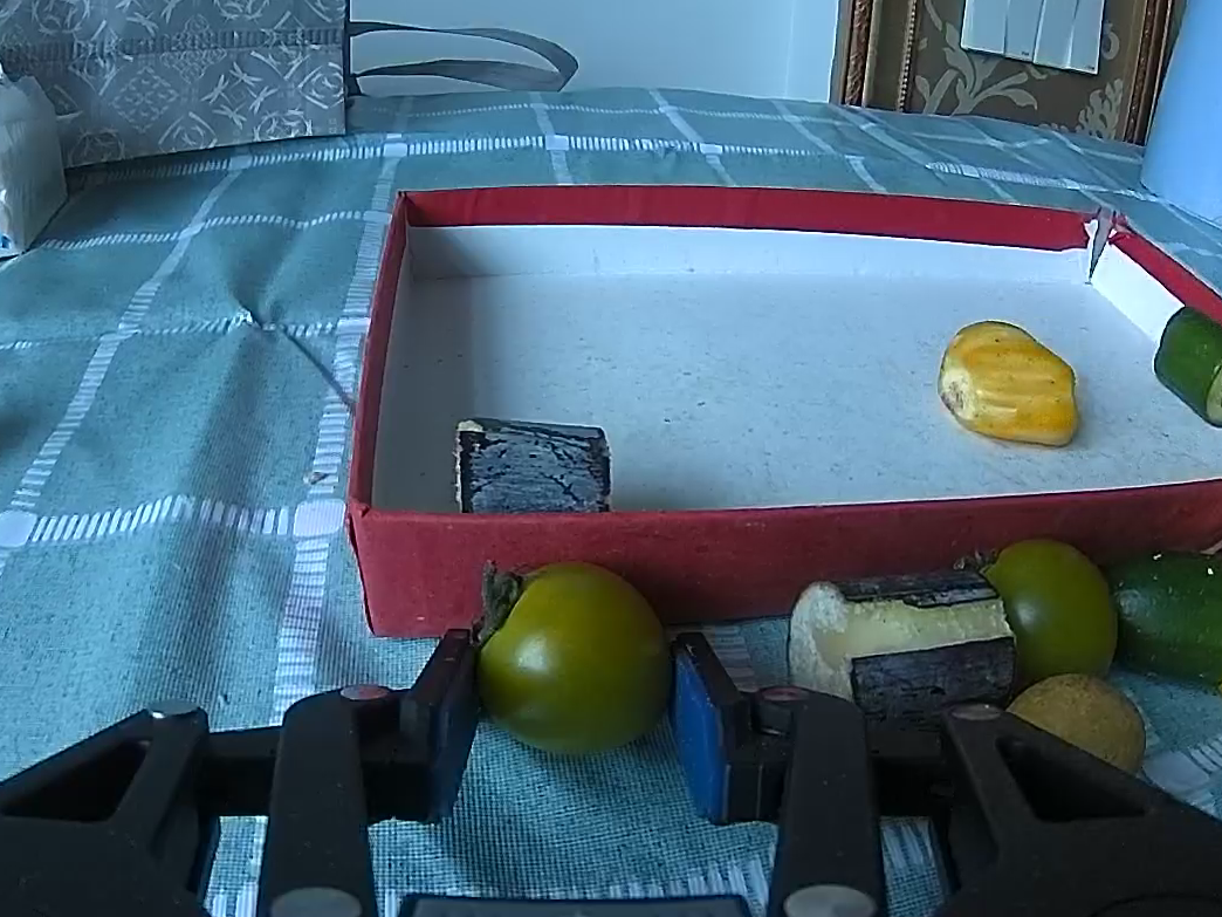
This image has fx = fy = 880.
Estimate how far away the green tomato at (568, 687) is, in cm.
14.4
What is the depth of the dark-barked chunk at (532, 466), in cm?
17.5
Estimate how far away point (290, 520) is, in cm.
21.0
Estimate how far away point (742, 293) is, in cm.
31.8
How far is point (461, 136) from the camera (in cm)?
49.6
